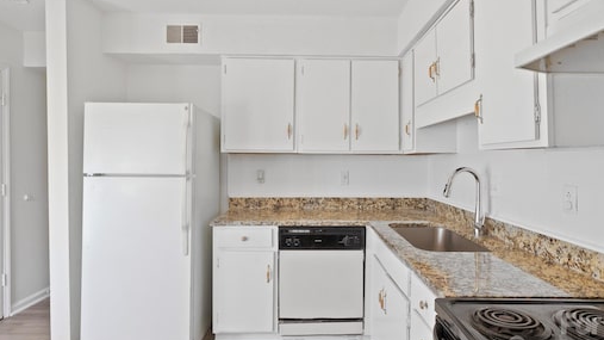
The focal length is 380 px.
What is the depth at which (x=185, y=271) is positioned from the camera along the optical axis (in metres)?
2.52

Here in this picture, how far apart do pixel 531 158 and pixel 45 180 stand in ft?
13.0

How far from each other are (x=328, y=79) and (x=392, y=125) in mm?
636

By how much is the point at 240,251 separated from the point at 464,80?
71.6 inches

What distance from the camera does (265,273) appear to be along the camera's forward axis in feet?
8.97

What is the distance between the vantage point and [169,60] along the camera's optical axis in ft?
10.6

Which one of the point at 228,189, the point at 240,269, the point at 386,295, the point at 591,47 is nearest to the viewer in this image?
the point at 591,47

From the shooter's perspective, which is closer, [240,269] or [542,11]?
[542,11]

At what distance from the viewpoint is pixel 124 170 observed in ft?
8.10

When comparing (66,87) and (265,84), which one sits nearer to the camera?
(66,87)

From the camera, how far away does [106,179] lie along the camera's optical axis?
2469 millimetres

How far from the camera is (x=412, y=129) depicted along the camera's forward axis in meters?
2.89

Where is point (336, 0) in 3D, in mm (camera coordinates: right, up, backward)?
(246, 1210, -2738)

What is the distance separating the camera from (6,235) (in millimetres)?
3140

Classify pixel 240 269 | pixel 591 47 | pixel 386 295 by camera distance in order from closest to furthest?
pixel 591 47
pixel 386 295
pixel 240 269

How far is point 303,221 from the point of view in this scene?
277cm

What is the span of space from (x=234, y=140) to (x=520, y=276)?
2174 mm

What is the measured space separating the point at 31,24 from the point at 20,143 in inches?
39.7

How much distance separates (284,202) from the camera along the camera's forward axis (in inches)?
132

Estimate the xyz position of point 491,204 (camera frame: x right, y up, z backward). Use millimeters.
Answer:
(1098, -200, -2224)

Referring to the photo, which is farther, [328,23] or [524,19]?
[328,23]

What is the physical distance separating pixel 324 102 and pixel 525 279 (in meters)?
2.00

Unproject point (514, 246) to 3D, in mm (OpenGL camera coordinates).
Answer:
(1067, -384, -1931)
